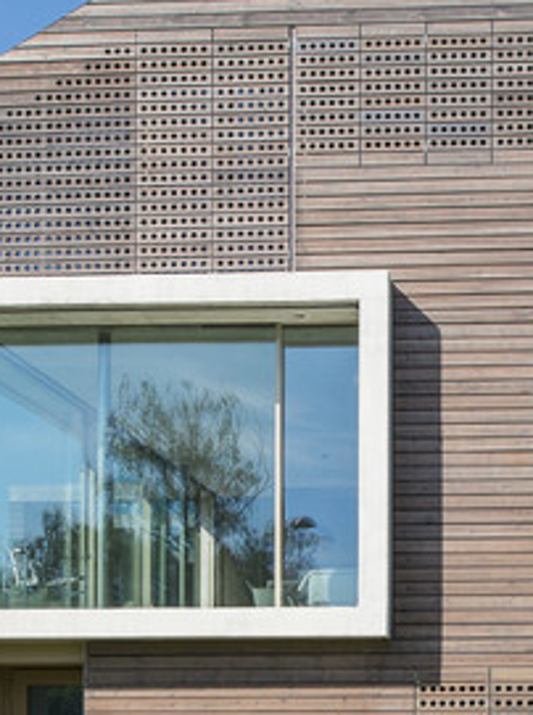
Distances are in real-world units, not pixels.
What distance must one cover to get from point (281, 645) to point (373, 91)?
471 cm

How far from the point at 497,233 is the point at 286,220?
5.76ft

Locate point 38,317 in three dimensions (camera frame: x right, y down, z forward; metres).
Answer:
(-1.92, -0.33, 12.01)

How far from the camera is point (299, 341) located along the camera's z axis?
1207cm

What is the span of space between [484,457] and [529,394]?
0.64 meters

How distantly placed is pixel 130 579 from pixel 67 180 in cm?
343

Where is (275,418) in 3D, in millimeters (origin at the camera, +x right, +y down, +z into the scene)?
(75, 503, 11877)

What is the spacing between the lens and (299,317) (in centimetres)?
1200

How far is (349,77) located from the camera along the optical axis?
40.4 feet

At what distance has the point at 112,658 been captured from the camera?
462 inches

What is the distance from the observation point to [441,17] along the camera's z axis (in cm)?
1240

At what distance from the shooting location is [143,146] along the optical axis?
12270 millimetres

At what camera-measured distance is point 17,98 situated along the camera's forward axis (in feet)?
40.7

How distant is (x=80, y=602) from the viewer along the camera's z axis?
38.1 ft

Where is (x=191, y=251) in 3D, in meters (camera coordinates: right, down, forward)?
(-0.63, -0.88, 12.07)

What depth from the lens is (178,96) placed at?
12335 millimetres

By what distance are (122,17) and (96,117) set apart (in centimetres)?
92

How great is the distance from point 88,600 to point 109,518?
69 centimetres
